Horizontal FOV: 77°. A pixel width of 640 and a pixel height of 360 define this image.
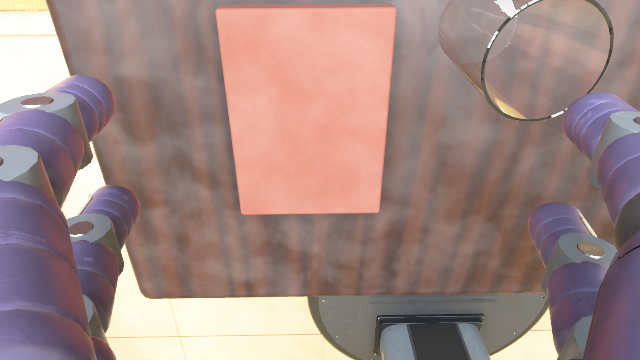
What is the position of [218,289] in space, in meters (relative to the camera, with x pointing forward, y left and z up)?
(0.457, 0.114, -0.123)

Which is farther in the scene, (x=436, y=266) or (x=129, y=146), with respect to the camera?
(x=436, y=266)

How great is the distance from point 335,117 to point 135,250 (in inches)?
10.21

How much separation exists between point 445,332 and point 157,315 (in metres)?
0.925

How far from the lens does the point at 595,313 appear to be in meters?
0.064

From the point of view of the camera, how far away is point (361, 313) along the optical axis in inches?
38.45

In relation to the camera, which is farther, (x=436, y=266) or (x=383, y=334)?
(x=383, y=334)

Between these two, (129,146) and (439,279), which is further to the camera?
(439,279)

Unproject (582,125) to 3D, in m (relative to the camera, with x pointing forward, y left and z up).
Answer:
(0.128, -0.083, 0.017)

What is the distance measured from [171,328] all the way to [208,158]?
1.204 metres

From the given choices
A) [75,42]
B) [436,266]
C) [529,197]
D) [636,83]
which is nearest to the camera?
[75,42]

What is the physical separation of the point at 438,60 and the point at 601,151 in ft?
0.761

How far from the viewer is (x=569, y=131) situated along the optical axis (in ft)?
0.446

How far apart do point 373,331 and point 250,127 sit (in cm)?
82.0

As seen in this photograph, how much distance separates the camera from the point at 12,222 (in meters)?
0.065

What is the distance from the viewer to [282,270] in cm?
44.4

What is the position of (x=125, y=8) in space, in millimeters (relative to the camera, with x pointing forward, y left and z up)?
(305, 146, 129)

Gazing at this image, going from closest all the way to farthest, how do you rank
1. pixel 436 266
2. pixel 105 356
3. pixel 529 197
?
pixel 105 356
pixel 529 197
pixel 436 266

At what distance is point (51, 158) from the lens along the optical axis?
94 millimetres

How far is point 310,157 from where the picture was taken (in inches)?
13.70

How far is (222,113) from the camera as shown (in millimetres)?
349

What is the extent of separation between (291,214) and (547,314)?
132.4cm

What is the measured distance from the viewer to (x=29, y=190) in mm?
77
